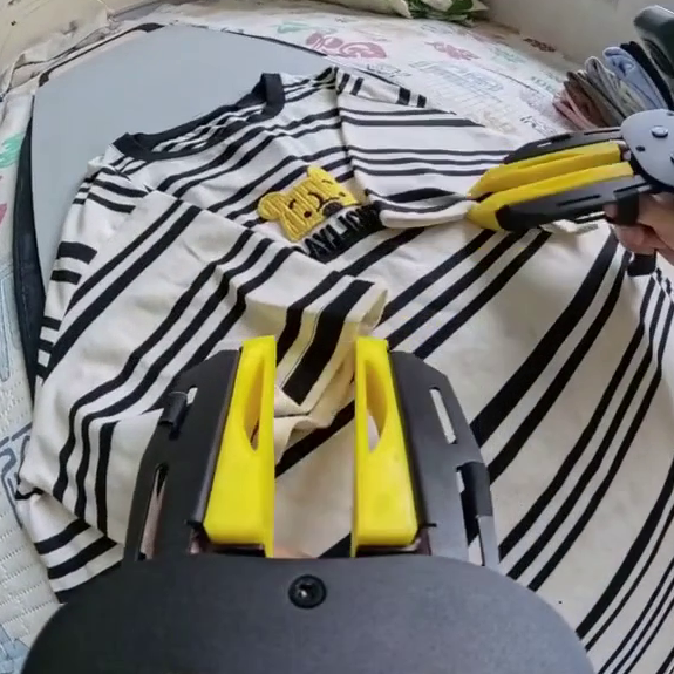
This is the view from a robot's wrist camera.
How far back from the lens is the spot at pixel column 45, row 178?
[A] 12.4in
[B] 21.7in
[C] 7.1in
A

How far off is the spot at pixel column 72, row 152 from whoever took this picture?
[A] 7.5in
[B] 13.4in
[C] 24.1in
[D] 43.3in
B

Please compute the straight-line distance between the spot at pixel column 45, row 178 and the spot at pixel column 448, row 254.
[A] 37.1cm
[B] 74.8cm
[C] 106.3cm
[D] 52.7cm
D

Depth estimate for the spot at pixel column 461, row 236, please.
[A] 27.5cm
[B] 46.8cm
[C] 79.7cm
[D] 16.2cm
A

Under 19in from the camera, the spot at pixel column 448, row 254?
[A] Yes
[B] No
A

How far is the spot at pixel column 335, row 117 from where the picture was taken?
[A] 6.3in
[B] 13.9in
B

